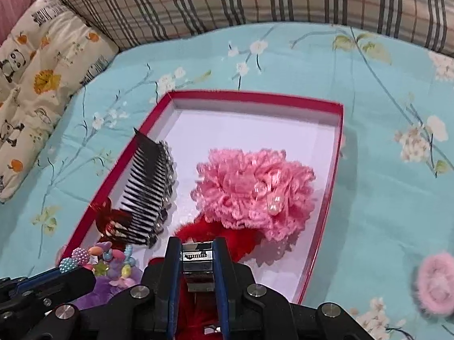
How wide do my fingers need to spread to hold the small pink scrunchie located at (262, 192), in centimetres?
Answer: 9.1 centimetres
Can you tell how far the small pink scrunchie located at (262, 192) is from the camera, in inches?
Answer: 6.5 inches
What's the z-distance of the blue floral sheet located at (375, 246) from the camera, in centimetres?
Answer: 15.2 centimetres
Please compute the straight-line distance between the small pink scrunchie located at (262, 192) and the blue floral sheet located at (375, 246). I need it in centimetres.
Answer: 10.7 centimetres
